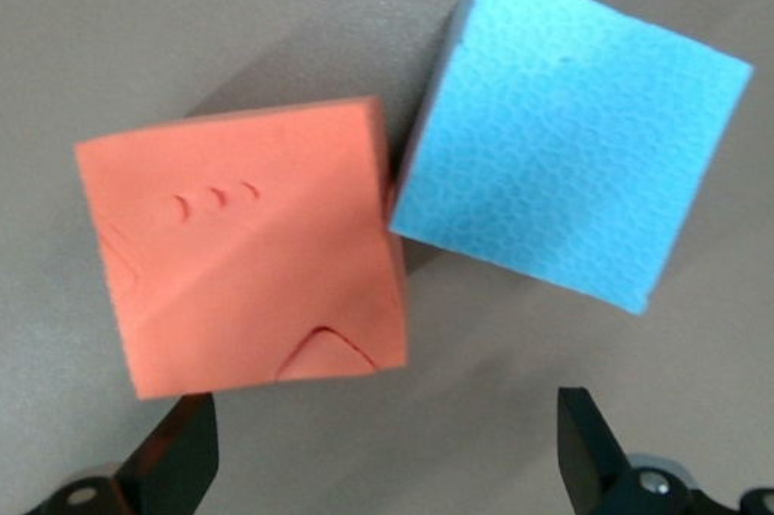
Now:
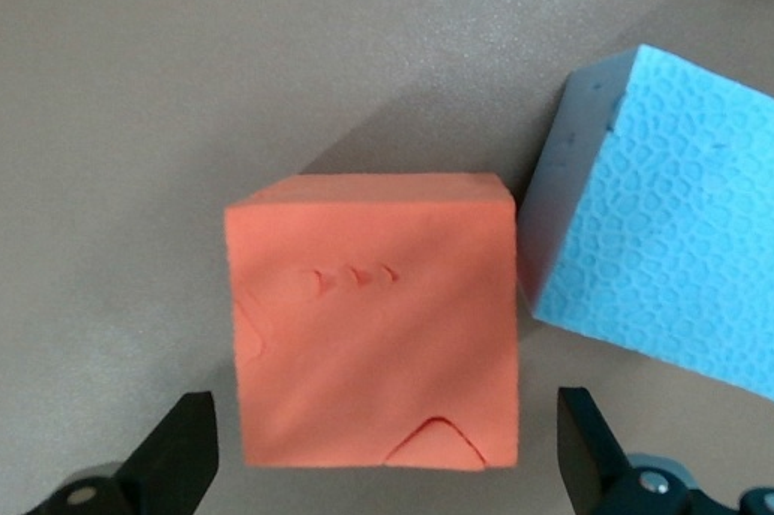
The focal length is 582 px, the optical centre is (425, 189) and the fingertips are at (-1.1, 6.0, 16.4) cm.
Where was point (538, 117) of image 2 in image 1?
[425, 47]
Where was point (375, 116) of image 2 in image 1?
[264, 49]
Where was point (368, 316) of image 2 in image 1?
[236, 235]
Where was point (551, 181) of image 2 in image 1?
[424, 105]
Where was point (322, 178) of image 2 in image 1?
[206, 116]
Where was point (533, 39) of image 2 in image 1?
out of view
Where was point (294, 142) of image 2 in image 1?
[182, 81]
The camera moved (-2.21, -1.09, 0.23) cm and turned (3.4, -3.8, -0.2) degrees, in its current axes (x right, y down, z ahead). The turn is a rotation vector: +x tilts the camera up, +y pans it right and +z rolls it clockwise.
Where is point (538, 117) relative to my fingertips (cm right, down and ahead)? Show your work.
In image 1: (425, 47)
Lens distortion: small
Without the rotation = (425, 47) rotated by (-3.4, 3.8, 0.2) degrees = (464, 83)
Disparity in x = 464 - 538 = -74 px
Pixels from centre = 464 - 425 = 39 px
Depth = (focal length · move right - pixels from centre · move ahead) / disparity = (582 · (-2.21) - 39 · 0.23) / (-74) = (-1286.22 - 8.97) / (-74) = -1295.19 / (-74) = 17.5 cm
Right of the camera = (x - centre x) · depth / focal length = (538 - 425) · 17.5 / 582 = 3.4 cm
Down from the camera = (y - centre y) · depth / focal length = (117 - 189) · 17.5 / 582 = -2.2 cm
From the fingertips = (right, down, depth) - fingertips = (3.4, -2.2, 17.5) - (-1.1, 6.0, 16.4) = (4.5, -8.2, 1.1) cm
If I closed now, would that point be between the fingertips? no
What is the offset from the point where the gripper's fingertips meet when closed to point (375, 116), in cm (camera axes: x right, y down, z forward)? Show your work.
In image 1: (264, 49)
Lens distortion: small
Without the rotation = (264, 49) rotated by (-3.4, 3.8, 0.2) degrees = (307, 86)
Disparity in x = 307 - 375 = -68 px
Pixels from centre = 307 - 425 = -118 px
Depth = (focal length · move right - pixels from centre · move ahead) / disparity = (582 · (-2.21) - (-118) · 0.23) / (-68) = (-1286.22 - (-27.14)) / (-68) = -1259.08 / (-68) = 18.5 cm
Right of the camera = (x - centre x) · depth / focal length = (375 - 425) · 18.5 / 582 = -1.6 cm
Down from the camera = (y - centre y) · depth / focal length = (116 - 189) · 18.5 / 582 = -2.3 cm
From the fingertips = (right, down, depth) - fingertips = (-1.6, -2.3, 18.5) - (-1.1, 6.0, 16.4) = (-0.5, -8.3, 2.1) cm
If I closed now, would that point be between the fingertips? no
